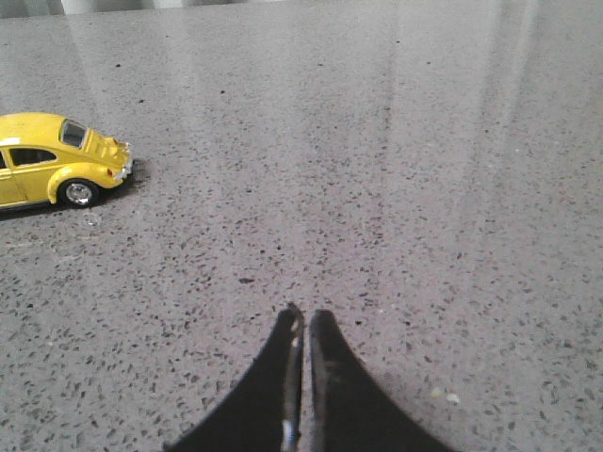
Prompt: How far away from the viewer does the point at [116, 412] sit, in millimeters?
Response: About 146 millimeters.

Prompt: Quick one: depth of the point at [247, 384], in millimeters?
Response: Somewhere near 79 millimeters.

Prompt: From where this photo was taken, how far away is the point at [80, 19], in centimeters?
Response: 56.0 centimeters from the camera.

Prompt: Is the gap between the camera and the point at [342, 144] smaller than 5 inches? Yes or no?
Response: No

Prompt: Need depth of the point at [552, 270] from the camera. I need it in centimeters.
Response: Approximately 18.8 centimeters.

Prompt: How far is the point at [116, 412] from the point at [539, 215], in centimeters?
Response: ~19.3 centimeters

